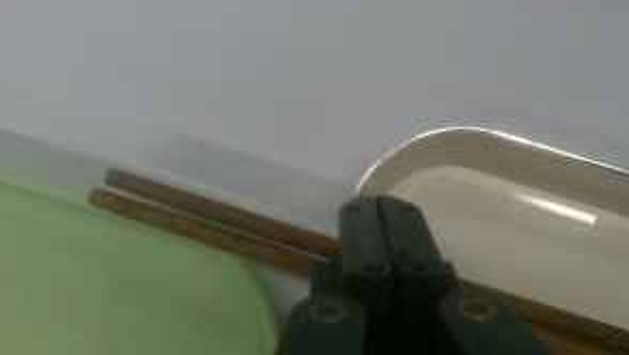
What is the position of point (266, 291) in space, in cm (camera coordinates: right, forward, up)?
(-1.3, 12.8, -3.1)

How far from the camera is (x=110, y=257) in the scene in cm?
12.9

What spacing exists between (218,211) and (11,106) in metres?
0.07

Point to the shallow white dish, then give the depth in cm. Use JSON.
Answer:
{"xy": [569, 235], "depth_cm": 12.7}

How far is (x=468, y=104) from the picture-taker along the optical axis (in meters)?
0.13

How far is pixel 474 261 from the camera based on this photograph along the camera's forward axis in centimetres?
12.8

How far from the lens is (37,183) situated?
5.05 inches

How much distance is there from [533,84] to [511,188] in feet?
0.10

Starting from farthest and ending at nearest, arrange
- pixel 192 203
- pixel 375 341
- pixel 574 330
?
pixel 192 203 > pixel 574 330 > pixel 375 341

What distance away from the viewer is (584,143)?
0.13m

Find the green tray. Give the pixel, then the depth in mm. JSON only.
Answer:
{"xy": [39, 310], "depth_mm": 130}

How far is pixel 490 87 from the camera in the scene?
132mm

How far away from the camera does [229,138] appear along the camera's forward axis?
0.437 ft

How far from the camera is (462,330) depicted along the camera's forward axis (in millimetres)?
63

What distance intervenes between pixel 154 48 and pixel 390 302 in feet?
0.33

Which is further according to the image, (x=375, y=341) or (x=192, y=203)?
(x=192, y=203)

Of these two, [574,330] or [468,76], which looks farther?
[468,76]

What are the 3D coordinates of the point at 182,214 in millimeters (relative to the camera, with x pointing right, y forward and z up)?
(-36, 128, -10)

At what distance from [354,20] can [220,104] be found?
44mm
